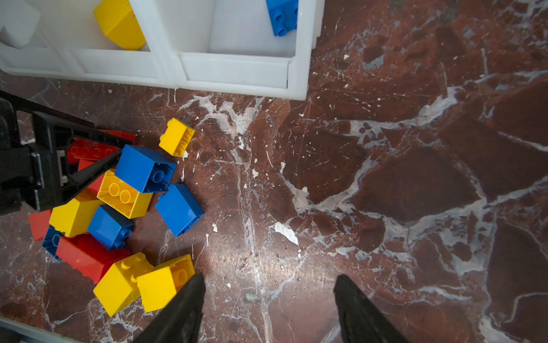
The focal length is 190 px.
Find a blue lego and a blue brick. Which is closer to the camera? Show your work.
Blue lego: pixel (145, 169), depth ≈ 18.4 cm
Blue brick: pixel (111, 226), depth ≈ 21.2 cm
Comparison: 18.4 < 21.2
Answer: blue lego
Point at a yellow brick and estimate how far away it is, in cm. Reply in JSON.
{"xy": [115, 291], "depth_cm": 18.9}
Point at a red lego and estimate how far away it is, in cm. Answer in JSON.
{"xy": [80, 250], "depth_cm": 20.2}
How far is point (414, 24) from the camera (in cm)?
16.4
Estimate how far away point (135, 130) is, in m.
0.226
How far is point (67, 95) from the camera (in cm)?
25.1
